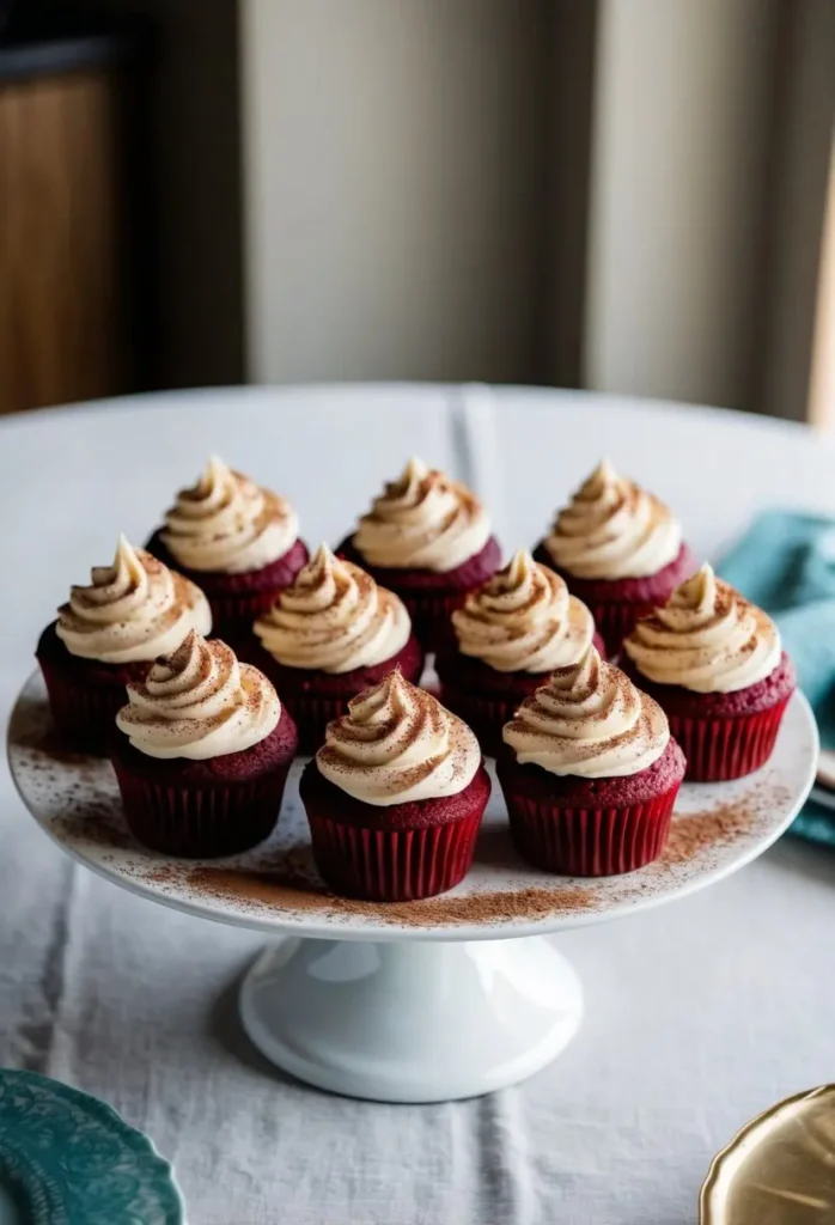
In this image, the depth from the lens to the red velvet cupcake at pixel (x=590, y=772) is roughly 38 inches.
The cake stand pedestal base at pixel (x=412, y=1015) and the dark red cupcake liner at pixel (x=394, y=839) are 4 inches apart.
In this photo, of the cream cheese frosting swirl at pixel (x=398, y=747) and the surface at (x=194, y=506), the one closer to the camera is the cream cheese frosting swirl at pixel (x=398, y=747).
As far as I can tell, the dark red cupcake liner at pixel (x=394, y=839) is 37 inches from the camera.
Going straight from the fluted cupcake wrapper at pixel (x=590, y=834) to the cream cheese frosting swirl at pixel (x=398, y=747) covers 3 inches.
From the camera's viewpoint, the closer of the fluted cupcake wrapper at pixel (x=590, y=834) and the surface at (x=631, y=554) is the fluted cupcake wrapper at pixel (x=590, y=834).
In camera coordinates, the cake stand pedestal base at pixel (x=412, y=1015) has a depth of 39 inches.
